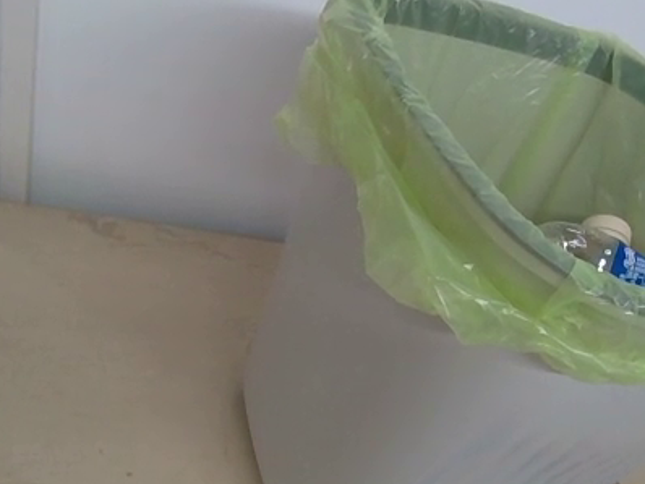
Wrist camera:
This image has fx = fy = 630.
1. the camera and the spot at column 159, row 18 more than 29 centimetres apart? True or false?
True
2. Can you tell how far the spot at column 626, row 16 is from the camera, in centimetres?
56.0 centimetres
3. What's the depth of the spot at column 558, row 288 in this frame, in centimetres?
19.7 centimetres
4. What's the difference between how far the spot at column 226, row 146 is and how far the spot at column 206, row 365 is from the camera, in centimetres?
9.3 centimetres
